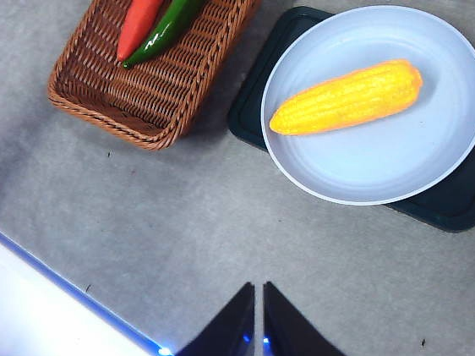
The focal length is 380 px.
The true length of the cob, not its pixel size, is 0.137 meters.
In reality, the cob is 0.044 meters wide.
As far as I can tell, the cob is 0.335 meters from the camera.
The nearer to the camera, of the plate and the long red pepper seen at (138, 25), is the plate.
The straight-line distance between the long red pepper seen at (138, 25) and the plate seen at (377, 161) is 0.308 meters.
A string stretched from the green pepper seen at (167, 30) to the cob seen at (347, 96) would measure 0.228 meters.
The green pepper seen at (167, 30) is at a depth of 0.432 meters.
